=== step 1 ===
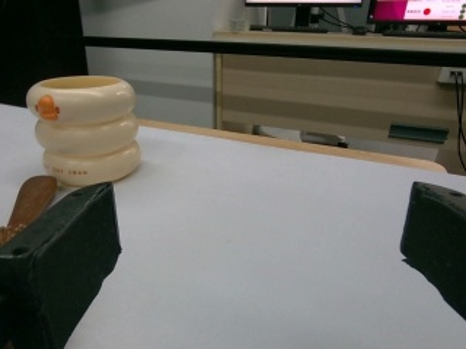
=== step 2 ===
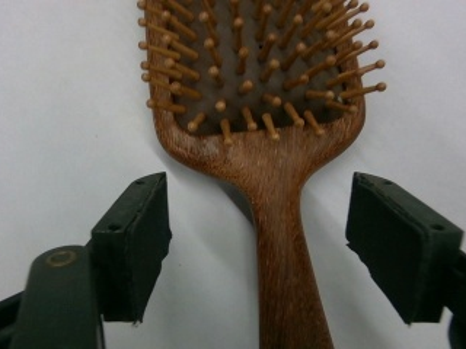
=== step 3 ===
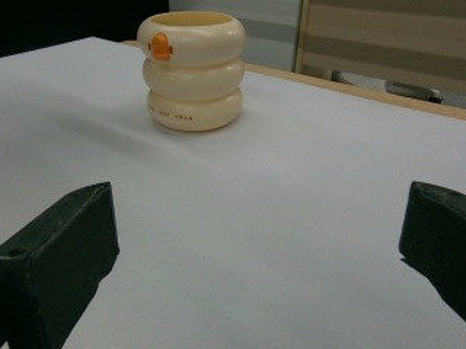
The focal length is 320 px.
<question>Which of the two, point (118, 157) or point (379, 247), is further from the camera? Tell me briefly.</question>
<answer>Looking at point (118, 157) and point (379, 247), the one further back is point (118, 157).</answer>
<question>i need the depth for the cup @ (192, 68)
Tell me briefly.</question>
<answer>The depth of the cup @ (192, 68) is 11.2 in.</answer>
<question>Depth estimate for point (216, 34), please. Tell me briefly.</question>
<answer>In camera coordinates, point (216, 34) has a depth of 10.7 in.</answer>
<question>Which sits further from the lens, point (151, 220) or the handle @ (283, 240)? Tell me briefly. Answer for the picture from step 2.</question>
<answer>Given the handle @ (283, 240) and point (151, 220), the farther one from the lens is the handle @ (283, 240).</answer>
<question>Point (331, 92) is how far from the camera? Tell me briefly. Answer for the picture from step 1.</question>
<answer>From where the picture was taken, point (331, 92) is about 54.2 in away.</answer>
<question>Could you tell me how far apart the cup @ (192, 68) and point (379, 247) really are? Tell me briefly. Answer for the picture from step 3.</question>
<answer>Between the cup @ (192, 68) and point (379, 247), the distance is 8.3 in.</answer>
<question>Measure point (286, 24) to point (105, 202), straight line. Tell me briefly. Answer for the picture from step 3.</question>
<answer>The distance of point (286, 24) from point (105, 202) is about 60.5 in.</answer>
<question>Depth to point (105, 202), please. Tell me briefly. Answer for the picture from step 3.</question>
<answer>The camera sees point (105, 202) at a depth of 3.2 in.</answer>
